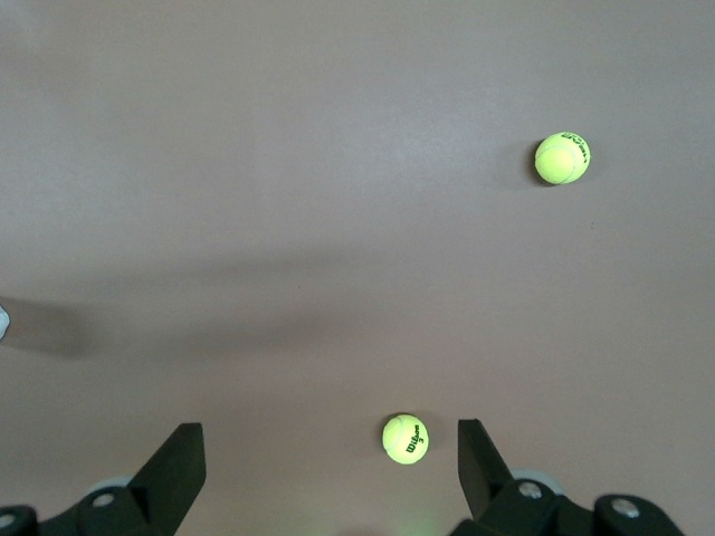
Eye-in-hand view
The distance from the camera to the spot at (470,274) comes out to 24.8 inches.
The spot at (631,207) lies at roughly 24.2 inches from the camera.
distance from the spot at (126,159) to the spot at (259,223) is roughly 8.0 inches
